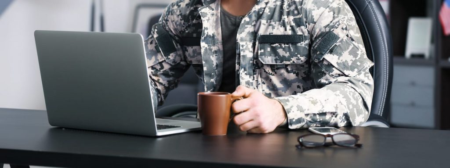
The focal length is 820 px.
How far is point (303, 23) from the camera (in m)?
2.23
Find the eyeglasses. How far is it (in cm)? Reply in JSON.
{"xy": [323, 138], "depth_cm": 168.2}
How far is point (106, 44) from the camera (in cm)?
173.1
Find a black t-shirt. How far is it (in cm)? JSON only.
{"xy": [228, 49], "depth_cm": 241.5}
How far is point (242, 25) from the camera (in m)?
2.31
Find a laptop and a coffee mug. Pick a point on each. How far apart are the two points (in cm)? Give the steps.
Laptop: at (100, 83), depth ~ 177.2 cm
Coffee mug: at (214, 112), depth ~ 177.6 cm
Gap in the image plane ~ 25.5 cm
Depth gap = 177.6 - 177.2 = 0.4 cm
Distance = sqrt(gap in the image plane**2 + depth gap**2) = sqrt(25.5**2 + 0.4**2) = 25.5 cm
